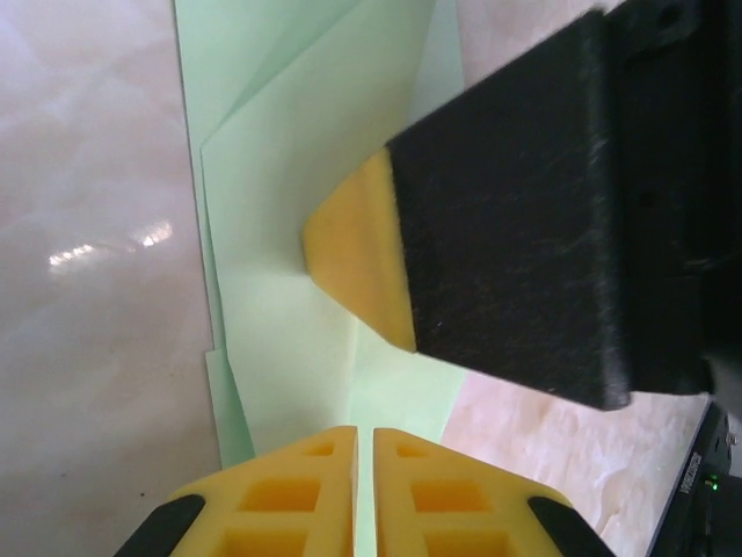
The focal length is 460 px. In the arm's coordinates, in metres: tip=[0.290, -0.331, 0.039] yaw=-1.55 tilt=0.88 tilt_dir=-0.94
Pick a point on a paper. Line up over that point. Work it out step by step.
Paper: at (278, 313)
Going straight down, the gripper lands at: (300, 424)
Error right in the picture ≈ -0.005 m
Error up in the picture ≈ 0.027 m
Picture right, in the arm's axes = (cos(yaw), sin(yaw)) = (cos(-1.55), sin(-1.55)) = (0.021, -1.000)
Picture up, in the arm's axes = (-sin(yaw), cos(yaw)) = (1.000, 0.021)
Move = error right · picture right + error up · picture up = -0.005 · (0.021, -1.000) + 0.027 · (1.000, 0.021) = (0.027, 0.006) m
New position = tip + move = (0.290, -0.331) + (0.027, 0.006) = (0.317, -0.325) m
Length of the move = √(0.027² + 0.006²) = 0.028 m
Lined up before moving (within 0.02 m)? 0.028 ≥ 0.02, so no
